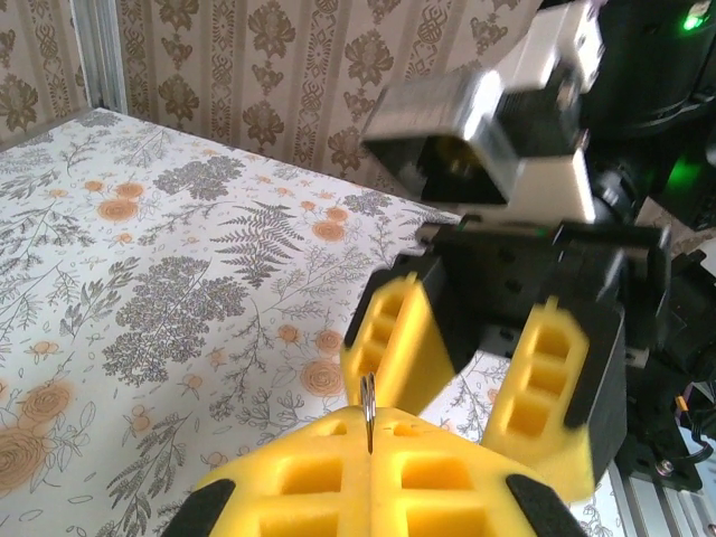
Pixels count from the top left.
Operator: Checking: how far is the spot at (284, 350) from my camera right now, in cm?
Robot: around 38.8 cm
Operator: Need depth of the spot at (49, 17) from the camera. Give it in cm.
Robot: around 57.6 cm
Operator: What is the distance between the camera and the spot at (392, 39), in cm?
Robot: around 57.8 cm
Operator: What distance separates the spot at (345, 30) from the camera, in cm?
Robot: around 58.3 cm
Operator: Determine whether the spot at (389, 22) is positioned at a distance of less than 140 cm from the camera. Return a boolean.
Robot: true
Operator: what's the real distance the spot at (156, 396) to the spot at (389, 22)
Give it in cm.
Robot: around 51.9 cm
